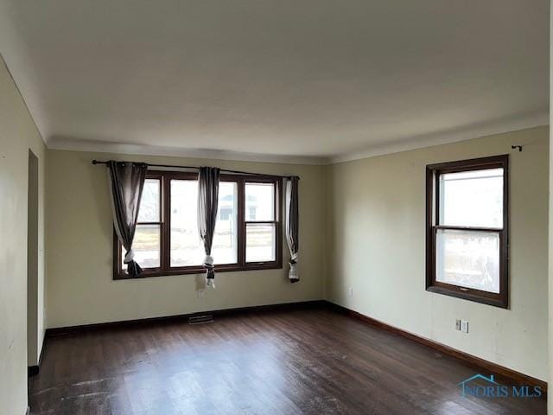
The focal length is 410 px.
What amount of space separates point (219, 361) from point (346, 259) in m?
2.80

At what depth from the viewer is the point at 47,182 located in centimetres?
513

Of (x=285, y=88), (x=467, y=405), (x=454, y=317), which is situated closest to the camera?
(x=285, y=88)

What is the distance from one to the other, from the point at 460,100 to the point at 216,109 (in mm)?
1967

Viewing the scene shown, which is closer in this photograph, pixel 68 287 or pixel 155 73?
pixel 155 73

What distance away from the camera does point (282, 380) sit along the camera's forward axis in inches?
152

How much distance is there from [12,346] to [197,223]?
3.60 m

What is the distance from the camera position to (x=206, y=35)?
202cm

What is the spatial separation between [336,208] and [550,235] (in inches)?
223

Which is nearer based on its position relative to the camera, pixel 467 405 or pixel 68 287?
pixel 467 405

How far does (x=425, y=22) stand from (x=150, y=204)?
468 centimetres

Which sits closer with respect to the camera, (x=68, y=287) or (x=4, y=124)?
(x=4, y=124)

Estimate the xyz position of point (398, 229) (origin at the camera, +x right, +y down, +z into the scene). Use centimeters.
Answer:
(159, 29, 538)

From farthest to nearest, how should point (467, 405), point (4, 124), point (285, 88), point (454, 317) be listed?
point (454, 317) → point (467, 405) → point (285, 88) → point (4, 124)

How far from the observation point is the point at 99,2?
168cm

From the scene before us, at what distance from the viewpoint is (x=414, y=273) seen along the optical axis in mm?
5133

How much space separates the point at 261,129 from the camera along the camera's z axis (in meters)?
4.36

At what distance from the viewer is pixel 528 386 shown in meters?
3.76

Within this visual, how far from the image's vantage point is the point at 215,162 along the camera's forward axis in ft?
20.1

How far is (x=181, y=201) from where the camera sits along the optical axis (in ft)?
19.6

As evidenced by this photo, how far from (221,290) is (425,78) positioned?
14.7ft

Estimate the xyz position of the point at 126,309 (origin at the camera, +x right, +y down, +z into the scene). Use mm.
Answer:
(-2038, 1392, 5613)

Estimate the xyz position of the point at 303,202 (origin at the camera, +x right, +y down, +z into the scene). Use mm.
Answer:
(450, -78, 6820)
